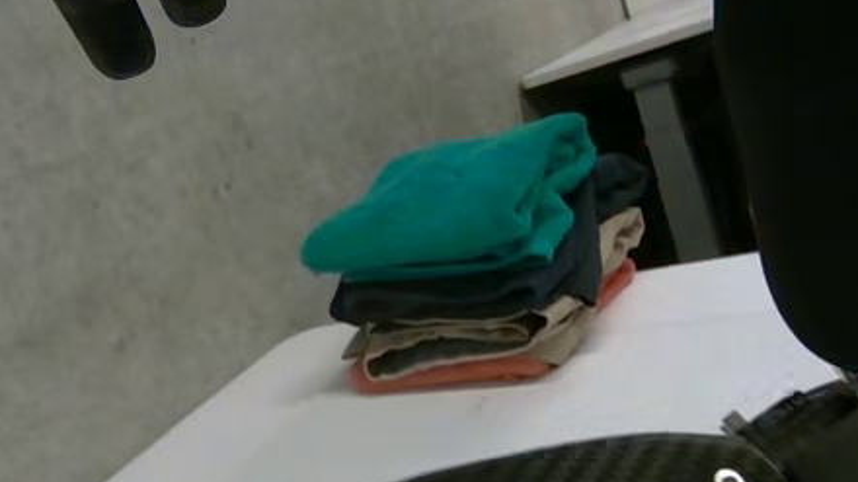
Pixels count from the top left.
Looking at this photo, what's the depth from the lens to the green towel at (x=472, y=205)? 0.570 metres.
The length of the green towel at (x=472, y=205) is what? 0.237 metres.
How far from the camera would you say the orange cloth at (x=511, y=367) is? 0.610 metres.
